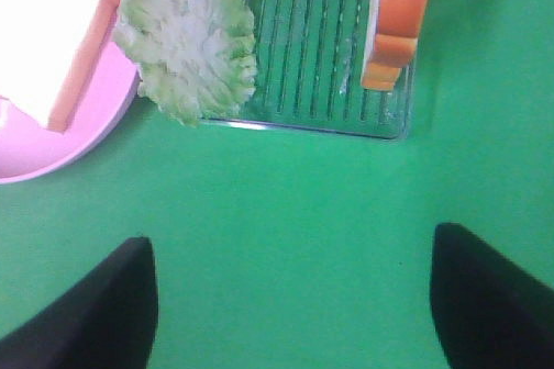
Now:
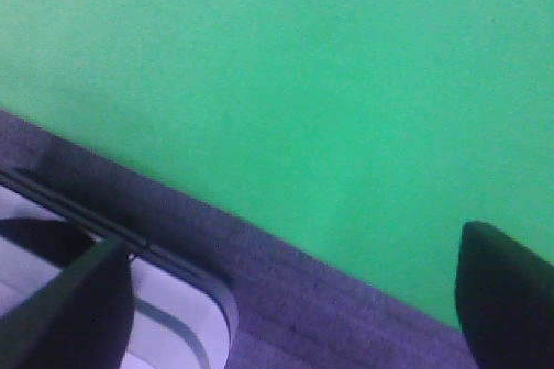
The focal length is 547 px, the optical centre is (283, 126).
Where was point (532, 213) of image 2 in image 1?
out of view
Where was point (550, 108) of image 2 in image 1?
hidden
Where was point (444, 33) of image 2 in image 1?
[356, 287]
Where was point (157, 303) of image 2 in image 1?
out of view
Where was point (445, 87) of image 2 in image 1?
[370, 341]
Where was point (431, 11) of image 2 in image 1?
[339, 267]
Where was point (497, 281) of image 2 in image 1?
on the gripper
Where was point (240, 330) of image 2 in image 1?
out of view
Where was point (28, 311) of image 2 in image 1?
on the gripper
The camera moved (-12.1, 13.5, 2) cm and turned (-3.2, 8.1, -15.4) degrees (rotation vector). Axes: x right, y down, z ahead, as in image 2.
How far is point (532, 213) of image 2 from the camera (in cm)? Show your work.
Match in image 1: out of view, so can't triangulate
Estimated depth ≈ 30.6 cm
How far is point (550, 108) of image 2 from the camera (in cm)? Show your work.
Match in image 1: hidden, so can't triangulate
Estimated depth ≈ 31.3 cm
